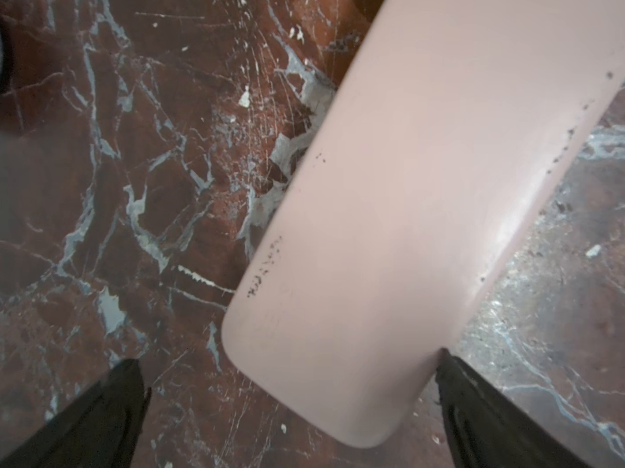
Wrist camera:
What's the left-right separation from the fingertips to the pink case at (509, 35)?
Right by 6.2 cm.

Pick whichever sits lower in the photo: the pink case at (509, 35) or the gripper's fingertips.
The gripper's fingertips.

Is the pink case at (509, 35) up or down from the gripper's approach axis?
Up.

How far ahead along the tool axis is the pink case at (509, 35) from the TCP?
About 3.3 cm.

